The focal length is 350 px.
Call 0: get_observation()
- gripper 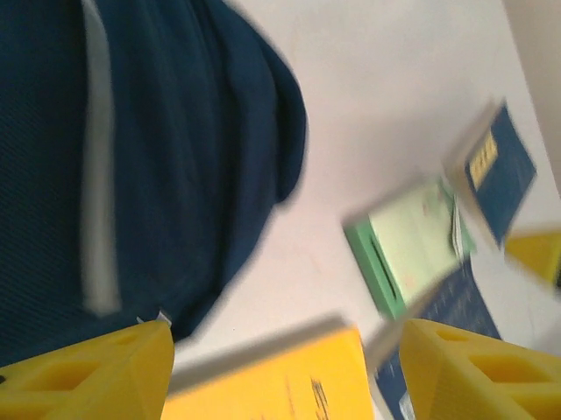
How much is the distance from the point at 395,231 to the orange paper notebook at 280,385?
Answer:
7.0 inches
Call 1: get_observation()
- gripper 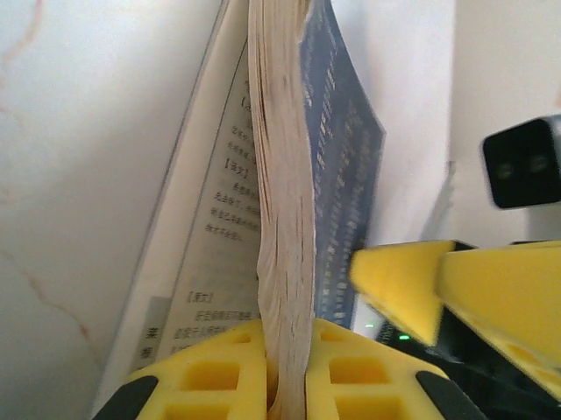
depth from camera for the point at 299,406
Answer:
2.6 inches
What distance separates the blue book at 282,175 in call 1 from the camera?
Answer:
2.9 inches
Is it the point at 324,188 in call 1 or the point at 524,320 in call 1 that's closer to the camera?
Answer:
the point at 524,320 in call 1
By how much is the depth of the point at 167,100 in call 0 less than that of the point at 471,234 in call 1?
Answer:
15.5 inches
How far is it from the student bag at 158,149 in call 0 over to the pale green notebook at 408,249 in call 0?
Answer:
10.4 inches
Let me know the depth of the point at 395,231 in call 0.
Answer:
13.2 inches
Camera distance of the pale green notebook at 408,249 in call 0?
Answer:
13.4 inches
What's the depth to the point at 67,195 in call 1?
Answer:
2.8 inches
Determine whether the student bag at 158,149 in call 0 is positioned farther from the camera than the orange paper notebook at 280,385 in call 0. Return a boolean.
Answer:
false
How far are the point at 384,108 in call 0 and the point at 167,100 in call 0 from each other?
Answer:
10.7 inches
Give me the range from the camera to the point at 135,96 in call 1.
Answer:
3.1 inches
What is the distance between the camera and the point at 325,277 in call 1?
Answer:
6.1 inches
